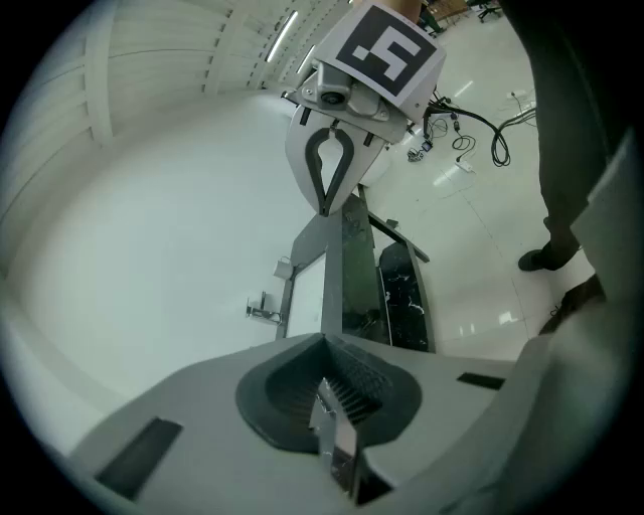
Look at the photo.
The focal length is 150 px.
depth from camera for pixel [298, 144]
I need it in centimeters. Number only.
12.8
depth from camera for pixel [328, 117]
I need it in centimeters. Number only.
10.9
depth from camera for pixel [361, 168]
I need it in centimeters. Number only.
14.0
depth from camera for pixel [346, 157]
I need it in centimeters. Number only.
13.6
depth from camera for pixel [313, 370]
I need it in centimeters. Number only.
8.8
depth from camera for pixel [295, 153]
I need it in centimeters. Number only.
13.4
